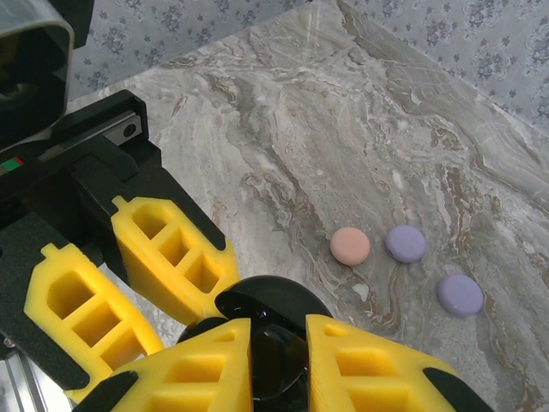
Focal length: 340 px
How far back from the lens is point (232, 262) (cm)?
11.9 centimeters

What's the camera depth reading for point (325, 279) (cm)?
41.3 centimeters

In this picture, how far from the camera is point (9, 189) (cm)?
9.8 centimeters

